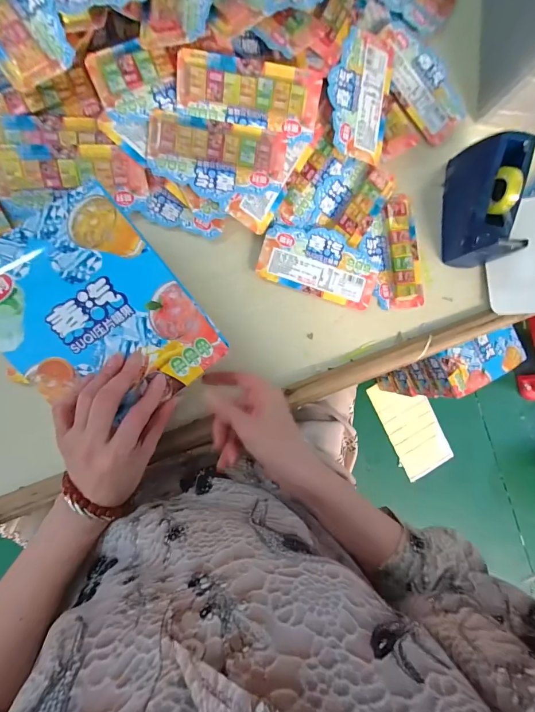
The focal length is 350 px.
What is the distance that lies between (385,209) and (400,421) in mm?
827

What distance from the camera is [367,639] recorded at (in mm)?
177

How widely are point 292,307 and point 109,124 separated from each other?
27.4 centimetres

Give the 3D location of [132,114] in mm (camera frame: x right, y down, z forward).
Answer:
(-141, -252, 361)

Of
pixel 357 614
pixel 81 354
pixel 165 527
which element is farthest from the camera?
pixel 81 354

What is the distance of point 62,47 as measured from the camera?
1.042 feet

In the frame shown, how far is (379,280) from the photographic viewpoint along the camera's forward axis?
0.444m

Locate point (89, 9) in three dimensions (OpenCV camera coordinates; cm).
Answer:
(-16.4, -31.9, 31.9)

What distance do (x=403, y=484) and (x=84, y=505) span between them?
1.032 m

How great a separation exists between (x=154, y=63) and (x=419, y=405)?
1.080m

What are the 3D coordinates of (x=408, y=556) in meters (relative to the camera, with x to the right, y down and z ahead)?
(0.121, 0.173, 0.297)

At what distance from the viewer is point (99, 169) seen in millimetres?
364

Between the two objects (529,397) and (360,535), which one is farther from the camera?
(529,397)

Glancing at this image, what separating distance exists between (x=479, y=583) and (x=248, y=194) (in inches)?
16.65

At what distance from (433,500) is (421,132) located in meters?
1.074

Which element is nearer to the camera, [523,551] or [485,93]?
[485,93]

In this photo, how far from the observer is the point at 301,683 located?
15.4cm

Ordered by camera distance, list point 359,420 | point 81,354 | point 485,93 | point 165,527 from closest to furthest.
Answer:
point 165,527
point 81,354
point 485,93
point 359,420

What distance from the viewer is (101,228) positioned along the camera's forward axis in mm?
305

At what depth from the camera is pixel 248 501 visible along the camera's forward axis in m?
0.316

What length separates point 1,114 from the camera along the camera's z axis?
35.0cm

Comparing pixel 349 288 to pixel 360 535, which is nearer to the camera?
pixel 360 535

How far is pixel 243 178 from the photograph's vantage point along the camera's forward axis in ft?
1.247
